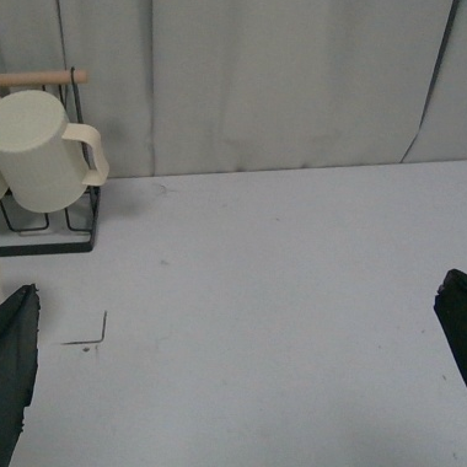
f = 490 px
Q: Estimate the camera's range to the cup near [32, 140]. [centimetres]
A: Somewhere near 41.5 centimetres.
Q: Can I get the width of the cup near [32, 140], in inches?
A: 3.3 inches
